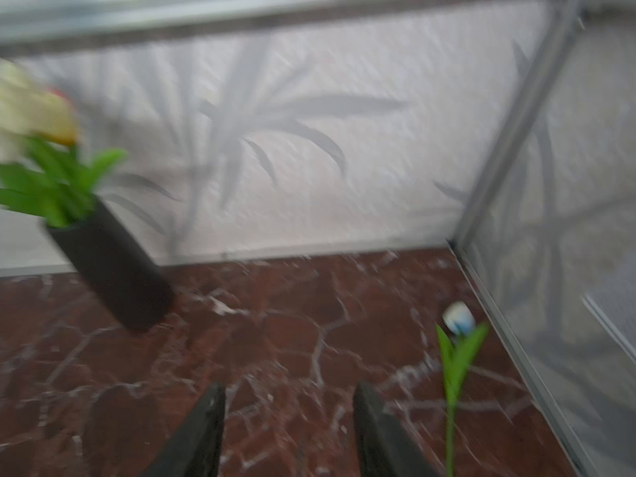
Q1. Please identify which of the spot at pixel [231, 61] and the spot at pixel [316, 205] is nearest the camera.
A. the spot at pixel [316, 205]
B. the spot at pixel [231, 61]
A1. B.

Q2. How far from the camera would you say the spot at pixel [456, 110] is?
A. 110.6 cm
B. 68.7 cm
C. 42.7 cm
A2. C.

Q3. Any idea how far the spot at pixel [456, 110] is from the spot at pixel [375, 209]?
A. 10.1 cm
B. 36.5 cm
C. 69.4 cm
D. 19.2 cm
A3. D.

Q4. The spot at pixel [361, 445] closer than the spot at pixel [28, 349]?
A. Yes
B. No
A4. A.

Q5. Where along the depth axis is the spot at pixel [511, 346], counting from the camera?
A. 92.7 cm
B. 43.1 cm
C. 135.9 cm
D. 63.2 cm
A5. B.

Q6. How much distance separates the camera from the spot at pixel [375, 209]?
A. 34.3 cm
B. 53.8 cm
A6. B.

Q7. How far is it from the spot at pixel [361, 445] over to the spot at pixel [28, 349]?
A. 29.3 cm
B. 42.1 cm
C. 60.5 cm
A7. C.

